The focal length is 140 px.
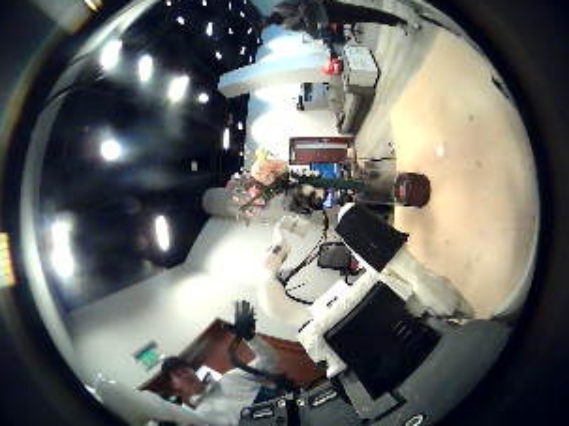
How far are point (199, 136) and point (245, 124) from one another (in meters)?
2.143

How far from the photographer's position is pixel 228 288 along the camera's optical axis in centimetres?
190.4

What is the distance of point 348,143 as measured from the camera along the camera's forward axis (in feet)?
12.214

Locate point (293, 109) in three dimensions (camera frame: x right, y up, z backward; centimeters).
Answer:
(33.4, 340.1, -403.3)

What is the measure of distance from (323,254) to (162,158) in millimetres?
3409

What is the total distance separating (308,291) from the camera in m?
1.832

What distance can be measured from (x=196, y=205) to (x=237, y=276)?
205.0cm

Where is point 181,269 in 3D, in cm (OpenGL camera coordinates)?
(-193.8, -107.1, -217.6)

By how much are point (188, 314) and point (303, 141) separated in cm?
476.2

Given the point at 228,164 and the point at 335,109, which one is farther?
the point at 228,164

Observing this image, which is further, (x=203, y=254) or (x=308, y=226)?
(x=203, y=254)

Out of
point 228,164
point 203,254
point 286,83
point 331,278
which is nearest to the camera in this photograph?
point 331,278

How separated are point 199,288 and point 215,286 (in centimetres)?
24.6

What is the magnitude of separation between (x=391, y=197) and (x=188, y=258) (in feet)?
10.512

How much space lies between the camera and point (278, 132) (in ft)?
13.818

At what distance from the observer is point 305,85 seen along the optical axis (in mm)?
3375

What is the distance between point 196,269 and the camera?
2230 mm

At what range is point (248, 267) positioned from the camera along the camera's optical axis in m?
2.216

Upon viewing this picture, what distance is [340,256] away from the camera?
2077 mm

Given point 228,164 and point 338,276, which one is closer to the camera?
point 338,276

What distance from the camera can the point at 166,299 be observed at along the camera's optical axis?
56.59 inches

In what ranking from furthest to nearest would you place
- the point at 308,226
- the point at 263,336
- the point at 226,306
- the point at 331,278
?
the point at 331,278
the point at 226,306
the point at 263,336
the point at 308,226

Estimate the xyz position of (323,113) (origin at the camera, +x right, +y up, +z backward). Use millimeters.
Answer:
(1267, 3132, -3827)
